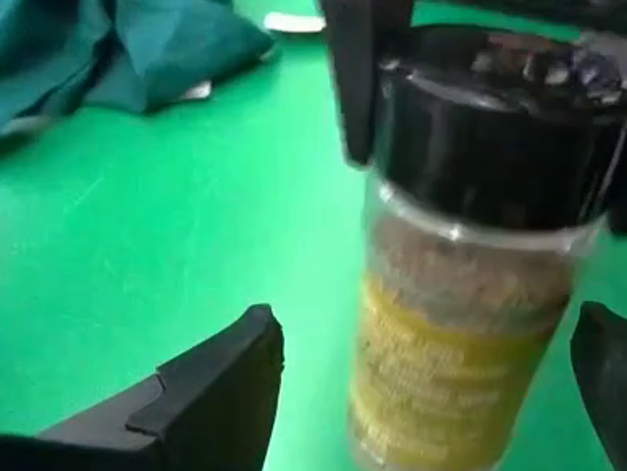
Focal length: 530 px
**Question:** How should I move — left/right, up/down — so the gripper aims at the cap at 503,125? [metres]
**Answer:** 0.007 m right, then 0.046 m up.

